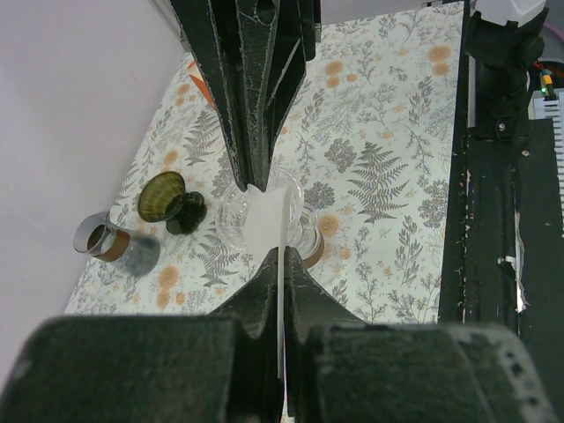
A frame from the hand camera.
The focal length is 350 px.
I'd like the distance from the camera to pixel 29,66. 64.0 cm.
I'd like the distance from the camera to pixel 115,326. 3.4 cm.
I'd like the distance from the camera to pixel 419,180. 54.1 cm.
